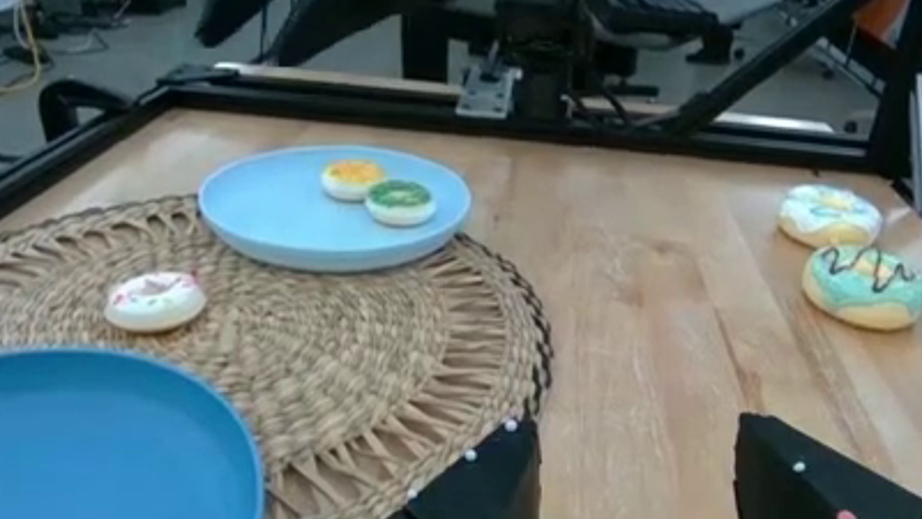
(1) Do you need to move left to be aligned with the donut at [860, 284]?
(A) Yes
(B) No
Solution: B
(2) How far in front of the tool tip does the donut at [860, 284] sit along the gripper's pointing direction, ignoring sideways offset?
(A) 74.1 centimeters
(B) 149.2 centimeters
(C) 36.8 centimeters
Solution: C
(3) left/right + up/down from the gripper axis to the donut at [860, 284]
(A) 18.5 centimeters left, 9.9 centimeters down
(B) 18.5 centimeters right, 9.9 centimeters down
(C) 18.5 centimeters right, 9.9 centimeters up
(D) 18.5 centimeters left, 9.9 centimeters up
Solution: B
